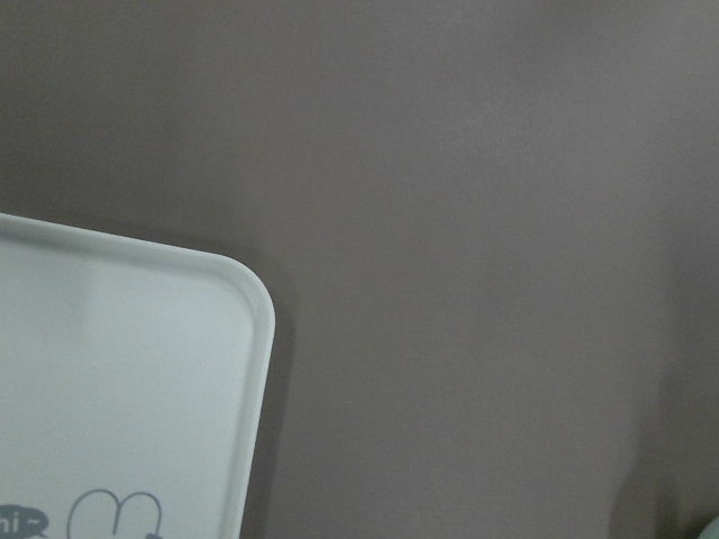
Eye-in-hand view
Estimate how far from the lens the spot at pixel <667, 215> is.
a: 58 cm
b: 34 cm
=> b
quick q: the spot at pixel <564, 162> farther from cam than the spot at pixel <217, 302>?
a: No
b: Yes
=> b
Is it more than 40 cm from the camera to the spot at pixel <126, 142>?
a: Yes
b: No
=> b
how far away is the spot at pixel <333, 29> from the camera in this shot
a: 30 cm
b: 15 cm
=> a
How far away from the viewer does the spot at pixel <219, 338> sit?
a: 14 cm
b: 27 cm
=> b
From the camera, how far is the spot at pixel <164, 70>?
a: 28 cm
b: 95 cm
c: 51 cm
d: 15 cm
=> a
Not the pixel distance, the real one: how far is the spot at pixel <217, 302> from the spot at pixel <126, 142>?
a: 10 cm
b: 5 cm
=> a
